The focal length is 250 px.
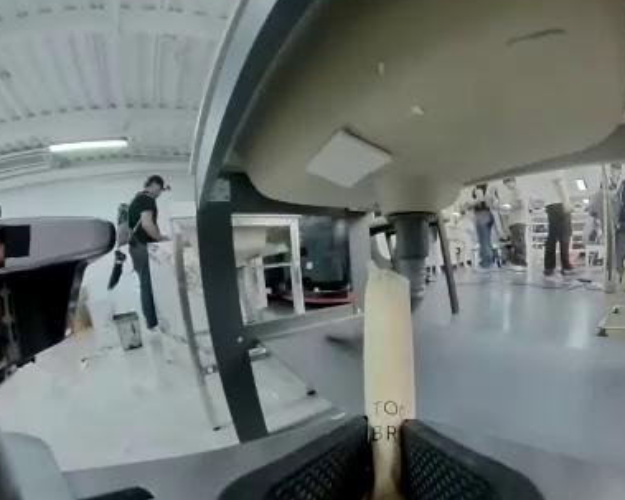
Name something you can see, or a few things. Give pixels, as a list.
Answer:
- sink basin (484,38)

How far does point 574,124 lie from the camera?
0.120 meters

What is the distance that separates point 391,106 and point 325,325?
437 mm

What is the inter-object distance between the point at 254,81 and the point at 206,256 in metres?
0.356

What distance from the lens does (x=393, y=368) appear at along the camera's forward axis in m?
0.096

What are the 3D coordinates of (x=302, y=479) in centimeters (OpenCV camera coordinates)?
(-0.8, 7.1, 6.1)

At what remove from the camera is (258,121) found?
214 mm

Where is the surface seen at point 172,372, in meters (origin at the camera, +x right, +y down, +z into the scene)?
(-0.894, 0.694, 1.399)

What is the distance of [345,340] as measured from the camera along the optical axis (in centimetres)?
38.9

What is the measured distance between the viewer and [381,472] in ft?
0.261

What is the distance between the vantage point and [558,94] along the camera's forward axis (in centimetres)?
10.5

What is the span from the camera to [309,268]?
141.4 cm

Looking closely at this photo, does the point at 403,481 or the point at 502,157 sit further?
the point at 502,157

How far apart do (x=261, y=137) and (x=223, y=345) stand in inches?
14.52

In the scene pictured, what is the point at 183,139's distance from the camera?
3.798m

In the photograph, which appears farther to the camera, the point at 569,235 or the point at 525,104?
the point at 569,235

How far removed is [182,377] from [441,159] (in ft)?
5.270
